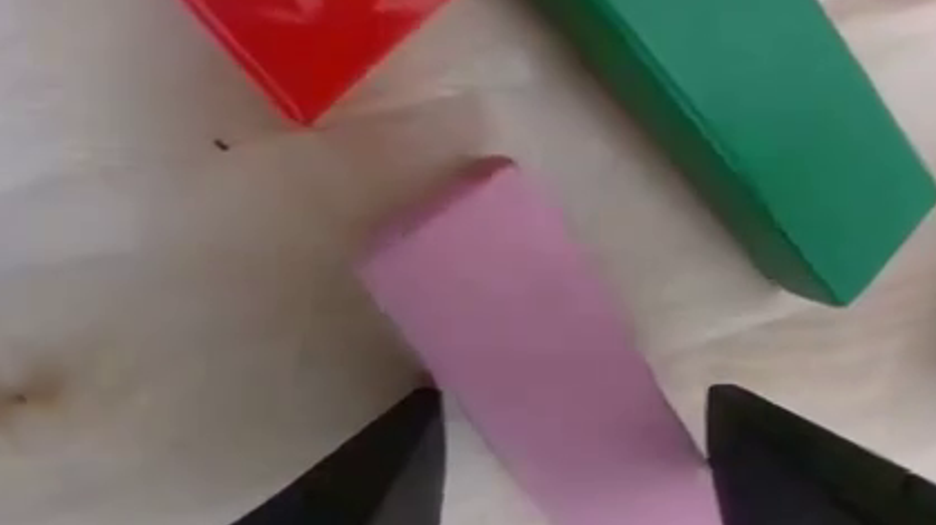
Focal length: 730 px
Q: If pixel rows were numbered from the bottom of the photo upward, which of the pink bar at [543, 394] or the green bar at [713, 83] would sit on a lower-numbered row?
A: the pink bar
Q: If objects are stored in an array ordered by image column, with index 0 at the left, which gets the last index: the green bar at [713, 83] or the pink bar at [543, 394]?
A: the green bar
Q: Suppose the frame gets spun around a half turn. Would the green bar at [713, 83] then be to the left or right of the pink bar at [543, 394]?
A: left
